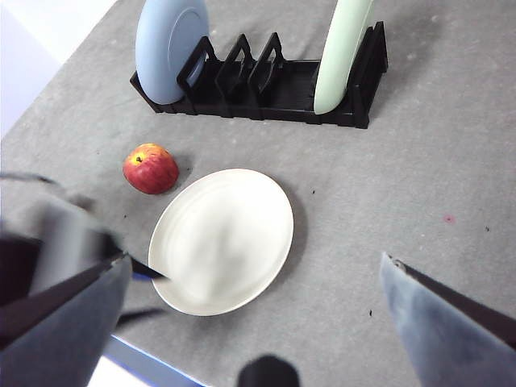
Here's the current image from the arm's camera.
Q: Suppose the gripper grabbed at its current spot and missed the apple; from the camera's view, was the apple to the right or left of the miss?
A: left
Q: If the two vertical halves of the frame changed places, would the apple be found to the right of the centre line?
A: yes
